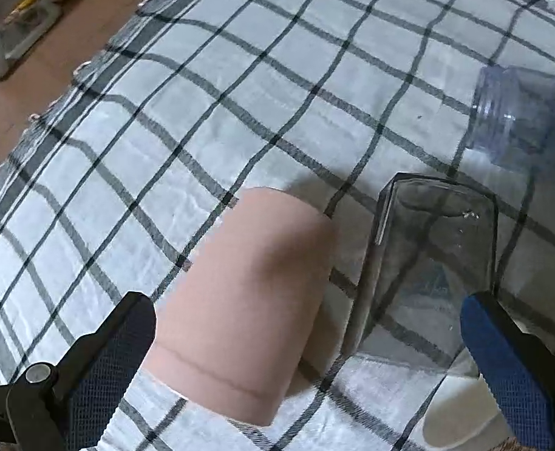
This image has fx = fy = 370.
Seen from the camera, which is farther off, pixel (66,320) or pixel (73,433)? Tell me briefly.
Pixel (66,320) sits farther back.
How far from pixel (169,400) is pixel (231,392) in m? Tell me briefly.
My estimate is 0.092m.
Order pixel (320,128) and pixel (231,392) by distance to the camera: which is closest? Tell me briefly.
Pixel (231,392), it seems.
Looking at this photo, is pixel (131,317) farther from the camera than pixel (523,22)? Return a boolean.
False
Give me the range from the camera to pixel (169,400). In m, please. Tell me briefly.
About 0.210m.
